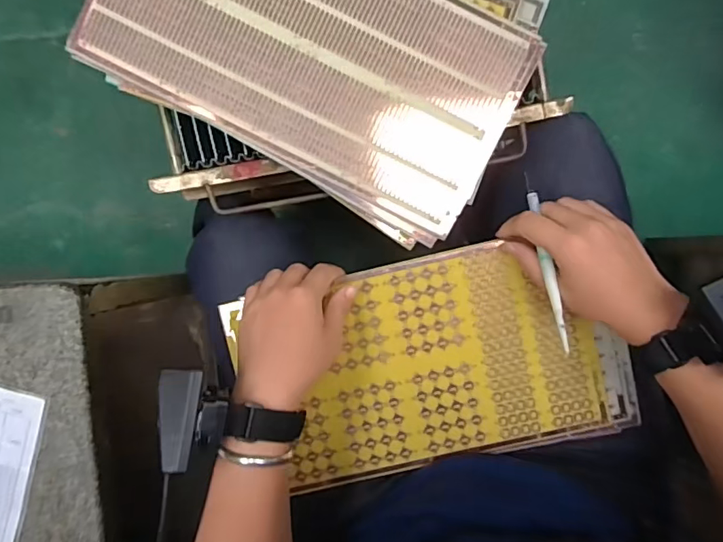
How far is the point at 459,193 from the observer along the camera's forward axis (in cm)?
48.1

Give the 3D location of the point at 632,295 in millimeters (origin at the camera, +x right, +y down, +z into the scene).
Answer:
(200, 19, 364)

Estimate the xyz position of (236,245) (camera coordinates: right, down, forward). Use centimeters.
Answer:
(-11.7, -2.3, 49.0)

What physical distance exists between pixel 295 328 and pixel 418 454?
173mm

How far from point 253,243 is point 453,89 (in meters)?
0.236

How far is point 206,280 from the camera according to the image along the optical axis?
20.02 inches

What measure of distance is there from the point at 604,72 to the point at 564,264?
70.9 cm

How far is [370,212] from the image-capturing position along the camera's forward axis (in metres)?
0.490

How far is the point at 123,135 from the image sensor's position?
973 mm

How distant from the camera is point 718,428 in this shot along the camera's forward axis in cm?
35.0

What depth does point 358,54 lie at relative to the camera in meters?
0.484

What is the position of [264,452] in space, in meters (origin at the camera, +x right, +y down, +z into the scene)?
(-0.068, 0.129, 0.356)

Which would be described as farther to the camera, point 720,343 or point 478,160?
point 478,160

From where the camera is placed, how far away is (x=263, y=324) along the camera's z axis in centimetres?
39.1

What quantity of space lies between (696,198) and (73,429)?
110.0cm

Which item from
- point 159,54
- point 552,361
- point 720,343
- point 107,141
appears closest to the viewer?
point 720,343

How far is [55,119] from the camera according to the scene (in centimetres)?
97.3

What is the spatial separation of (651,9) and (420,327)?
839 millimetres

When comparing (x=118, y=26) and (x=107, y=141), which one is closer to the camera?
(x=118, y=26)

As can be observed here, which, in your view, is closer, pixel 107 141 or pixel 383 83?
pixel 383 83

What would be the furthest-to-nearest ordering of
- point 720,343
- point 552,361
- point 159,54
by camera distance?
1. point 159,54
2. point 552,361
3. point 720,343

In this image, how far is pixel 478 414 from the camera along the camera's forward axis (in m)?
0.451

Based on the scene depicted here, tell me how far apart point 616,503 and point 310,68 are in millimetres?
461
